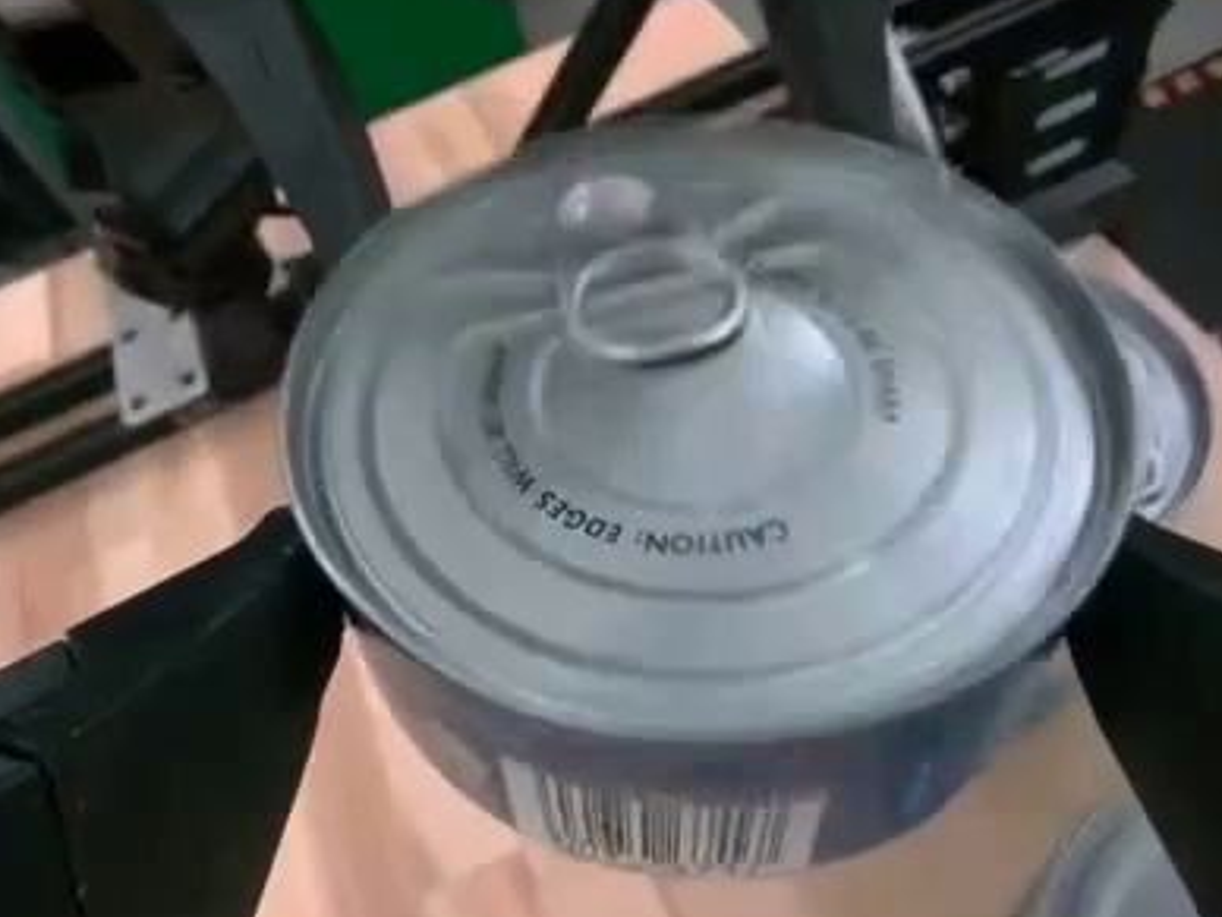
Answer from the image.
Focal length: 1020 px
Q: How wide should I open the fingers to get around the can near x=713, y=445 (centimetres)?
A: 7.9 cm
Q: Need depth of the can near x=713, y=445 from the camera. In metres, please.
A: 0.094 m
